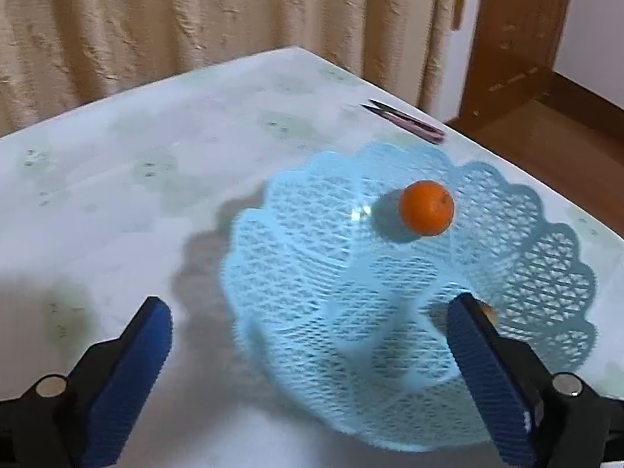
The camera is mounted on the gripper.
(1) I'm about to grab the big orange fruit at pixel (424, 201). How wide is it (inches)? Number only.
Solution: 1.5
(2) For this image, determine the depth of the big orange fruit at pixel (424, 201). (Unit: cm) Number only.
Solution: 27.4
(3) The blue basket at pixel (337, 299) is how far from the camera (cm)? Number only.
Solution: 26.0
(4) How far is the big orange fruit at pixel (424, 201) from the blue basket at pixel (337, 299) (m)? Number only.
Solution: 0.086
